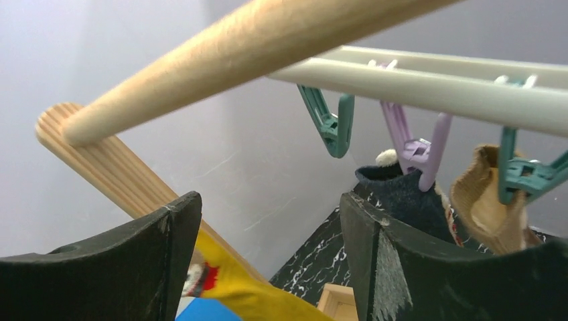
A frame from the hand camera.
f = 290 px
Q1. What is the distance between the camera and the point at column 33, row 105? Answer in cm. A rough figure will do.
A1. about 48 cm

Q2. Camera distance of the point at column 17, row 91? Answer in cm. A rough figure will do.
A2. about 46 cm

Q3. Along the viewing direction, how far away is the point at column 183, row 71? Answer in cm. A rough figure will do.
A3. about 13 cm

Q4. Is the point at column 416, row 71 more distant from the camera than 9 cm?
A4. yep

